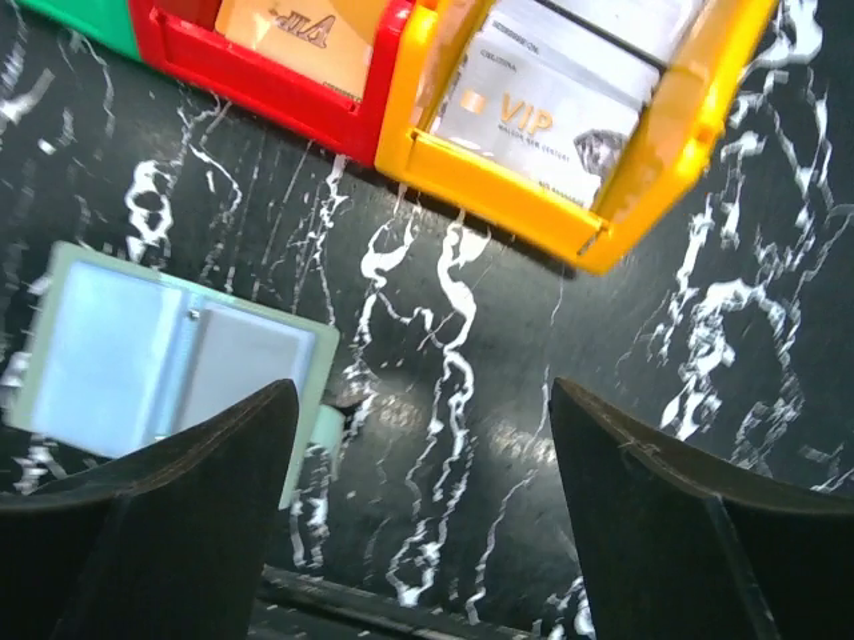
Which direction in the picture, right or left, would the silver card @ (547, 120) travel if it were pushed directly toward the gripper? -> left
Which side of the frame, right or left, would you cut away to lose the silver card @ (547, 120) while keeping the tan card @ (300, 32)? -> right
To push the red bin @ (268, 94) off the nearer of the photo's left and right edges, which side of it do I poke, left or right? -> right
